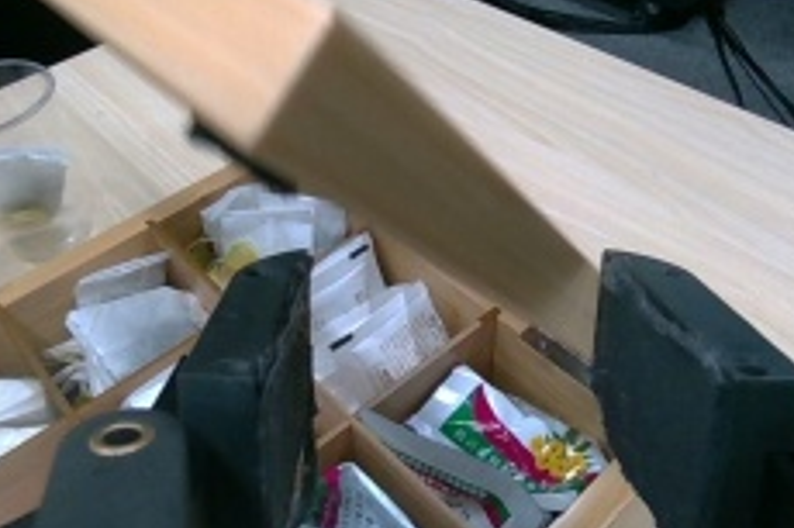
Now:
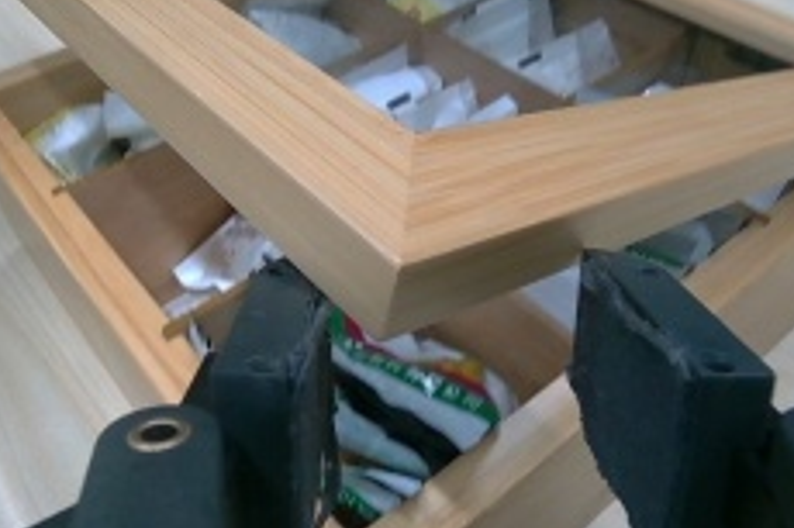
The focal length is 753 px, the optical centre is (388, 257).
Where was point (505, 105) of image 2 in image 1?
hidden
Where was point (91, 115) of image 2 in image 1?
out of view
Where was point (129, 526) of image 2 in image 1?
on the gripper
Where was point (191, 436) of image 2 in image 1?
on the gripper
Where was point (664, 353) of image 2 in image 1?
on the gripper
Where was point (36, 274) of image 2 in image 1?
out of view
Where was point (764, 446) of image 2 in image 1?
on the gripper
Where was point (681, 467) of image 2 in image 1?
on the gripper
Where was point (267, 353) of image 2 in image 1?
on the gripper
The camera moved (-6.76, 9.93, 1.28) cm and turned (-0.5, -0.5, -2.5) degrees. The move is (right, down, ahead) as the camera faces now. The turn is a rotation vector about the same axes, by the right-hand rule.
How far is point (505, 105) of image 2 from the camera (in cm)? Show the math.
Match in image 1: hidden, so can't triangulate
Depth ≈ 24.6 cm
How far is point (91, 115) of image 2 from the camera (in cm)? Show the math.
Match in image 1: out of view, so can't triangulate
Depth ≈ 27.3 cm
